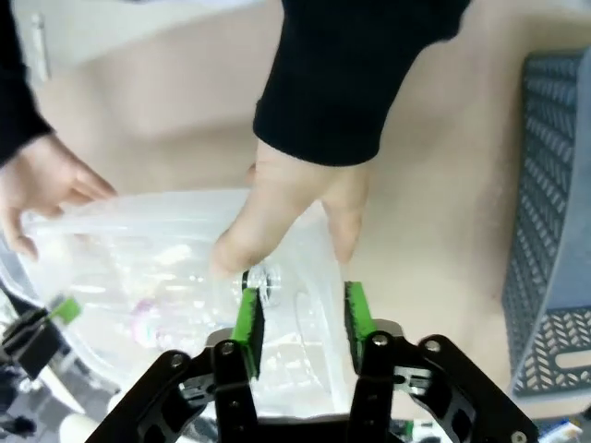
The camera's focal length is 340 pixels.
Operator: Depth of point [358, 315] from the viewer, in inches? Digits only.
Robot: 5.2
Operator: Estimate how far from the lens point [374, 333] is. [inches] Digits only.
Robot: 4.6
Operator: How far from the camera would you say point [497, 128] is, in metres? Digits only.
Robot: 0.253
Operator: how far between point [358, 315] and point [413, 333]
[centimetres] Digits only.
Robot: 29.6
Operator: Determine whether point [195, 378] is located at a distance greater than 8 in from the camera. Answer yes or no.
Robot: no
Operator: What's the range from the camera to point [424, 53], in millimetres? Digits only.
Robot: 243
